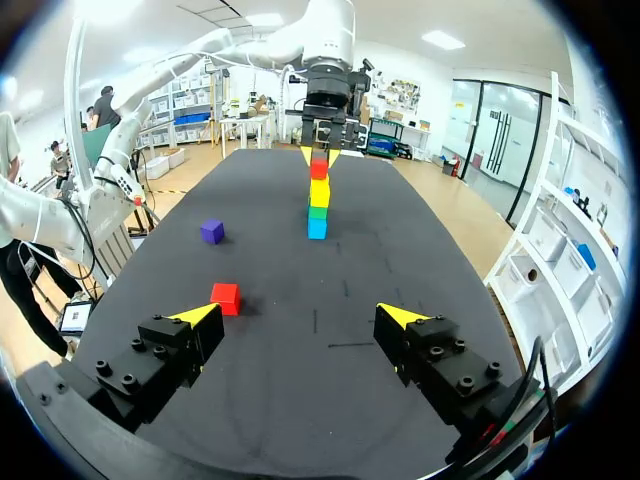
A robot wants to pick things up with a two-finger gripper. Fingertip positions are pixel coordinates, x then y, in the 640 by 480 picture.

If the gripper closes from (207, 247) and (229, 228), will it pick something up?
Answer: Yes

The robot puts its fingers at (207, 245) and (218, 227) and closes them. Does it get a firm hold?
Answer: Yes

